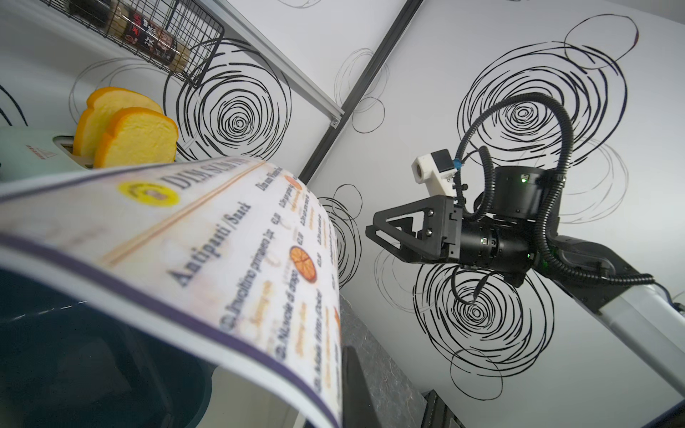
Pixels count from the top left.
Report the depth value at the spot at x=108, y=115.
about 12.4 inches
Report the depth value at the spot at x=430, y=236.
about 10.3 inches
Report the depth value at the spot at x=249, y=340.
about 2.4 inches
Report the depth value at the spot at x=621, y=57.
about 19.3 inches
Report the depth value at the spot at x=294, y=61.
about 23.4 inches
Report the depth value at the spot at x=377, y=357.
about 24.7 inches
